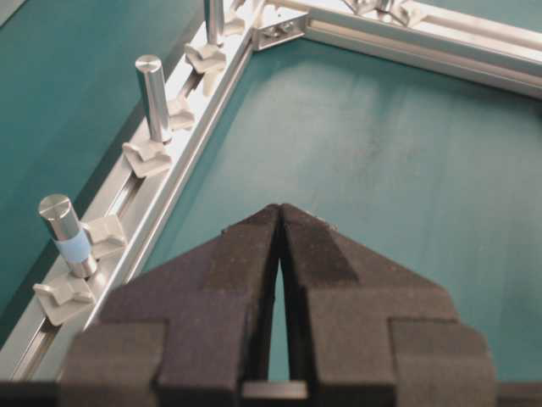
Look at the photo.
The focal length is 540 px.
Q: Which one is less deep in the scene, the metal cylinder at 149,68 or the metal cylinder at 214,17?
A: the metal cylinder at 149,68
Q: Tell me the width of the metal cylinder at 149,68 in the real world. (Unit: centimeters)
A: 1.1 centimetres, roughly.
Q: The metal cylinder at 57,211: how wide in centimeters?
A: I'd say 1.2 centimetres.
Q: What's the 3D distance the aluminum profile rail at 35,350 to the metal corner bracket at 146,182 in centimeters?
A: Approximately 9.4 centimetres.
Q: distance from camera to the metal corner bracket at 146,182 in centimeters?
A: Roughly 27.4 centimetres.
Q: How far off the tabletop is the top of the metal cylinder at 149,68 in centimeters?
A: Its top is 7.9 centimetres up.
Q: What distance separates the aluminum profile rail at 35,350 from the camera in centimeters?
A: I'd say 23.4 centimetres.
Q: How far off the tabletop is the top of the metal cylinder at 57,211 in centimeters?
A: It reaches 7.9 centimetres.
